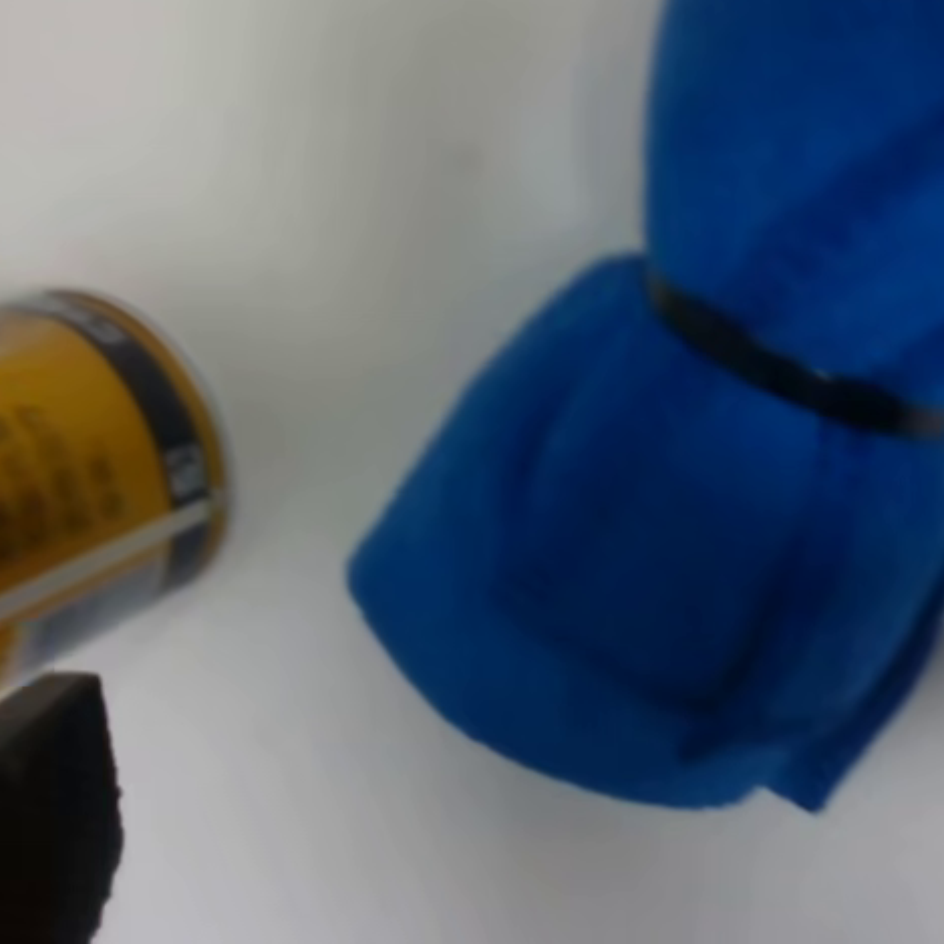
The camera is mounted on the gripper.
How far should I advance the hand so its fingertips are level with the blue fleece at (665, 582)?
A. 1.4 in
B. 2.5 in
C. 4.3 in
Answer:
A. 1.4 in
